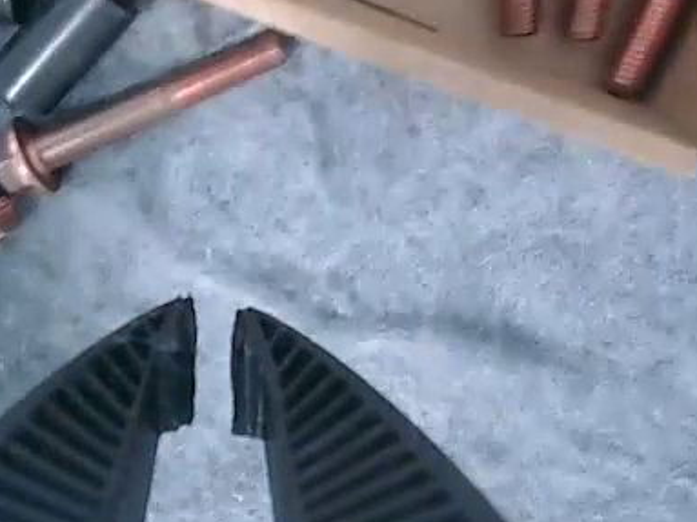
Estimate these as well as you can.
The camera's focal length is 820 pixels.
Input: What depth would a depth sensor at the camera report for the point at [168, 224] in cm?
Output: approx. 21.3 cm
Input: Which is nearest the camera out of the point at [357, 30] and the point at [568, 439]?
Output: the point at [357, 30]
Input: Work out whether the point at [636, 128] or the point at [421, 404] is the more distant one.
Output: the point at [421, 404]
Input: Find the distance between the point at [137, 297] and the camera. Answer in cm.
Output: approx. 22.0 cm
